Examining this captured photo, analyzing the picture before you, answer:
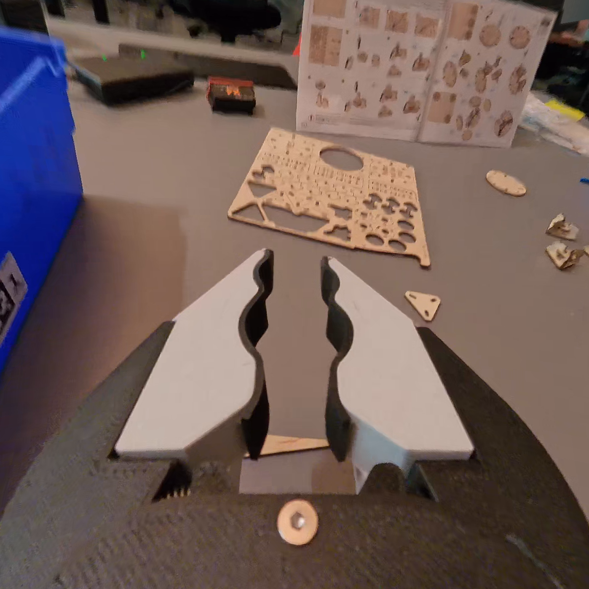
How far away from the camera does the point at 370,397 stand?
0.074m

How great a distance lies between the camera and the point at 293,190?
0.332 m

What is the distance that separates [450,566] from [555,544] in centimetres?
1.9

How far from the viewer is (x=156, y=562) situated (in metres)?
0.047

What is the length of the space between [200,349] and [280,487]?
0.376ft

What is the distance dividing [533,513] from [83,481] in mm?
75

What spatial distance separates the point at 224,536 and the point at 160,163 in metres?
0.339

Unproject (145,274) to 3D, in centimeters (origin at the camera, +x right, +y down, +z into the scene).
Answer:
(-10.3, -1.5, 23.6)

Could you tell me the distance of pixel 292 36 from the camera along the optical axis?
2.201 m

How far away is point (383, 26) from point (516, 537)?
50.0 centimetres

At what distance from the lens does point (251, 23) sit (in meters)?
1.833

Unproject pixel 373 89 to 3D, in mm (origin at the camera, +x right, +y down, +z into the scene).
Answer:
(101, -263, 428)

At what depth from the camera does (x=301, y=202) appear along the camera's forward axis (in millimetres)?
322

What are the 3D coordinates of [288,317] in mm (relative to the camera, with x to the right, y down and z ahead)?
(-4, 15, 234)

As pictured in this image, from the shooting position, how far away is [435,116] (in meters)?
0.463

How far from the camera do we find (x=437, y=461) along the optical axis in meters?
0.063

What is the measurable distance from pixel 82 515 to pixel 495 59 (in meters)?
0.614

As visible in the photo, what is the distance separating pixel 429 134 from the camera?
1.549 feet
